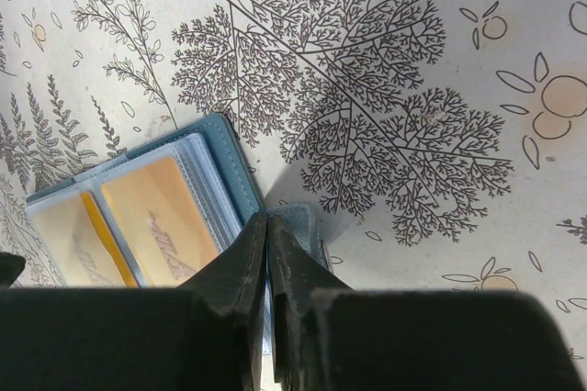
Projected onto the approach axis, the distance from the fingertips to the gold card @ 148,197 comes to 1.7 centimetres.
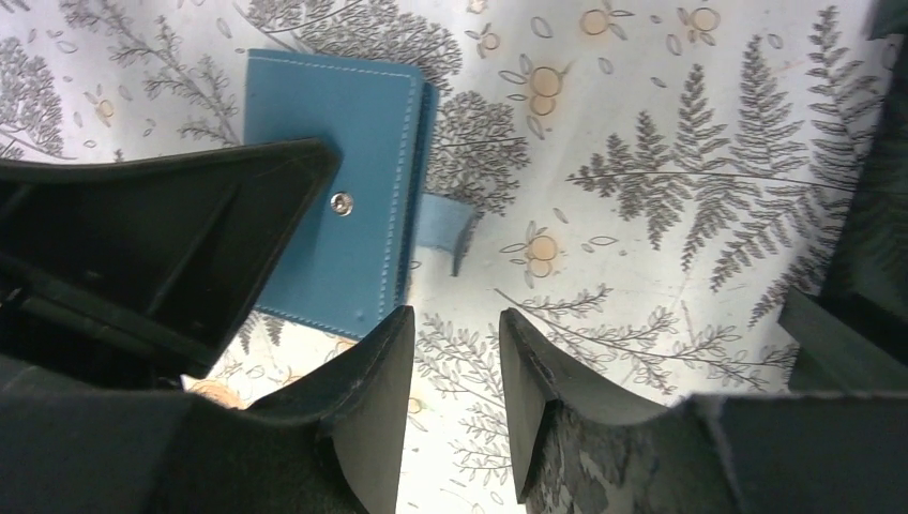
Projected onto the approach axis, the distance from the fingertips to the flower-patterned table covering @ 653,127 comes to 5.4 centimetres.
